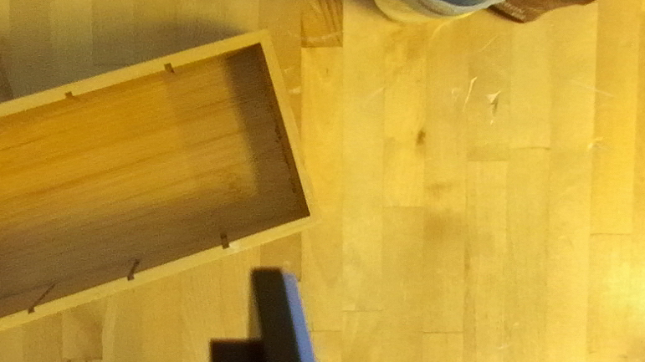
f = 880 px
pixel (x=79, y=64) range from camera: 23.1 inches.
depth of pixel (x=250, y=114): 23.4 inches.
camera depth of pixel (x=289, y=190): 23.5 inches.
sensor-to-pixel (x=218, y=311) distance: 24.0 inches.
